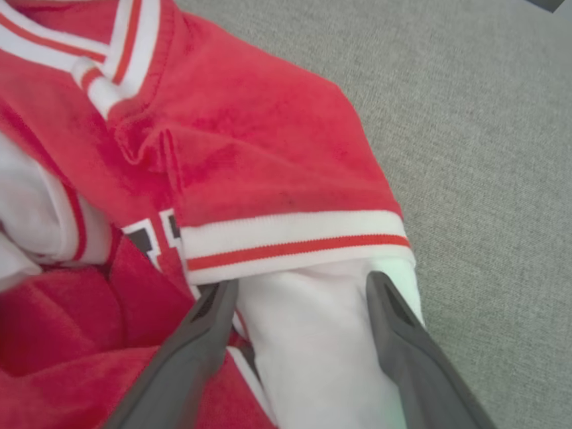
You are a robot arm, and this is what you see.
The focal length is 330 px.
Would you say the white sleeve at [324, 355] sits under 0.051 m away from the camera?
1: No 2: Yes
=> 1
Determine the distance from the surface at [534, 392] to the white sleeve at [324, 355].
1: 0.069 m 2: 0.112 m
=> 2
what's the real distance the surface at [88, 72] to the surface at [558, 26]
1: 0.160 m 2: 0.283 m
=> 2
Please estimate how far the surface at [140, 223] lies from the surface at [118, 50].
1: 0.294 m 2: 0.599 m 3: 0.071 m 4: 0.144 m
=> 3
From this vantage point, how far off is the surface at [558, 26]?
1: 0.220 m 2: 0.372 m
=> 1
